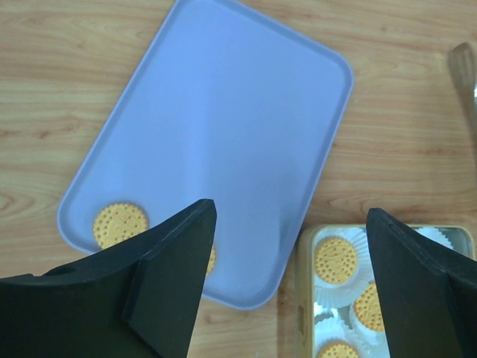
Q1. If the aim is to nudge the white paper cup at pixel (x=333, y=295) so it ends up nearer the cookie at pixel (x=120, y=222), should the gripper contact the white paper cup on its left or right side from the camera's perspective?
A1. right

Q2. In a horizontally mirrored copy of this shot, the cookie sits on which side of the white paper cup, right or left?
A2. right

